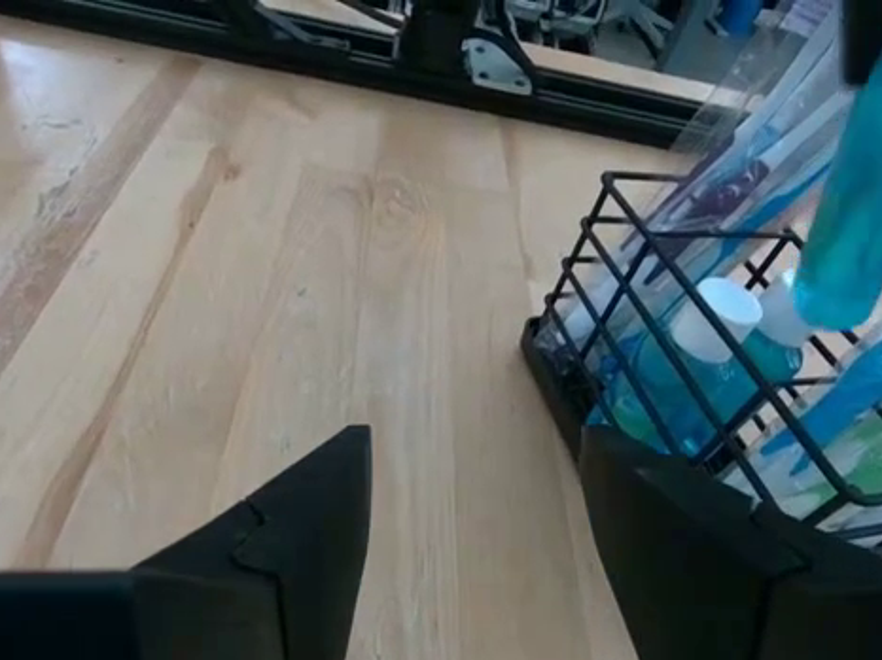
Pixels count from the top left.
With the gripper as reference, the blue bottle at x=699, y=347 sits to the right.
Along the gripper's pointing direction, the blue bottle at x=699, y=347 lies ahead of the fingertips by 9.5 centimeters.
